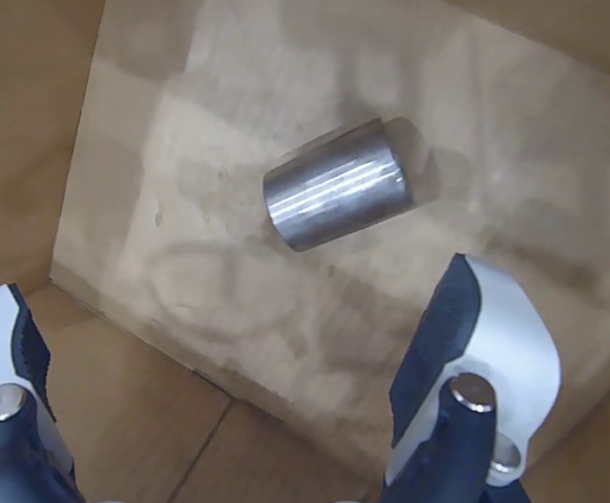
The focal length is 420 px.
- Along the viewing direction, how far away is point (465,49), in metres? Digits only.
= 0.164
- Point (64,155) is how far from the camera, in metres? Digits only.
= 0.210
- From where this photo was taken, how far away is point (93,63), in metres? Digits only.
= 0.196
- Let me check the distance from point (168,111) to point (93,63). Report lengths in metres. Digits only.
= 0.048
